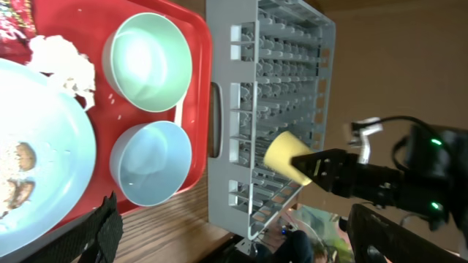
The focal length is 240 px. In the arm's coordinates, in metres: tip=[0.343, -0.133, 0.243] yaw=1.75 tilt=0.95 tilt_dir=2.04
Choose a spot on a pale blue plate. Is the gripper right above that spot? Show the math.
Pale blue plate: at (44, 119)
Going straight down, the gripper lands at: (37, 131)
Gap right in the image ~ 0.007 m
Gap up in the image ~ 0.012 m
Image right, in the arm's axes = (cos(yaw), sin(yaw)) = (cos(1.75), sin(1.75)) = (-0.178, 0.984)
Image up, in the arm's axes = (-sin(yaw), cos(yaw)) = (-0.984, -0.178)
Move = gap right * image right + gap up * image up = 0.007 * (-0.178, 0.984) + 0.012 * (-0.984, -0.178) = (-0.013, 0.005) m
New position = tip + move = (0.343, -0.133) + (-0.013, 0.005) = (0.330, -0.128) m
Distance to move = sqrt((-0.013)**2 + 0.005**2) = 0.014 m
Lined up (within 0.02 m)? 0.014 < 0.02, so yes
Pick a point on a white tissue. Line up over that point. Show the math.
White tissue: at (57, 59)
Going straight down, the gripper lands at: (37, 131)
Gap right in the image ~ 0.019 m
Gap up in the image ~ 0.071 m
Image right, in the arm's axes = (cos(yaw), sin(yaw)) = (cos(1.75), sin(1.75)) = (-0.178, 0.984)
Image up, in the arm's axes = (-sin(yaw), cos(yaw)) = (-0.984, -0.178)
Move = gap right * image right + gap up * image up = 0.019 * (-0.178, 0.984) + 0.071 * (-0.984, -0.178) = (-0.073, 0.006) m
New position = tip + move = (0.343, -0.133) + (-0.073, 0.006) = (0.270, -0.127) m
Distance to move = sqrt((-0.073)**2 + 0.006**2) = 0.073 m
Lined up to begin with (within 0.02 m)? 0.073 >= 0.02, so no
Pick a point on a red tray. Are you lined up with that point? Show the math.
Red tray: at (85, 20)
Going straight down, the gripper lands at: (37, 131)
Gap right in the image ~ 0.060 m
Gap up in the image ~ 0.116 m
Image right, in the arm's axes = (cos(yaw), sin(yaw)) = (cos(1.75), sin(1.75)) = (-0.178, 0.984)
Image up, in the arm's axes = (-sin(yaw), cos(yaw)) = (-0.984, -0.178)
Move = gap right * image right + gap up * image up = 0.060 * (-0.178, 0.984) + 0.116 * (-0.984, -0.178) = (-0.125, 0.038) m
New position = tip + move = (0.343, -0.133) + (-0.125, 0.038) = (0.218, -0.095) m
Distance to move = sqrt((-0.125)**2 + 0.038**2) = 0.131 m
Lined up (within 0.02 m)? 0.131 >= 0.02, so no
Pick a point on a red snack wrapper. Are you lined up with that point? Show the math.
Red snack wrapper: at (17, 21)
Going straight down, the gripper lands at: (37, 131)
Gap right in the image ~ -0.001 m
Gap up in the image ~ 0.104 m
Image right, in the arm's axes = (cos(yaw), sin(yaw)) = (cos(1.75), sin(1.75)) = (-0.178, 0.984)
Image up, in the arm's axes = (-sin(yaw), cos(yaw)) = (-0.984, -0.178)
Move = gap right * image right + gap up * image up = -0.001 * (-0.178, 0.984) + 0.104 * (-0.984, -0.178) = (-0.102, -0.019) m
New position = tip + move = (0.343, -0.133) + (-0.102, -0.019) = (0.241, -0.152) m
Distance to move = sqrt((-0.102)**2 + (-0.019)**2) = 0.104 m
Lined up (within 0.02 m)? 0.104 >= 0.02, so no
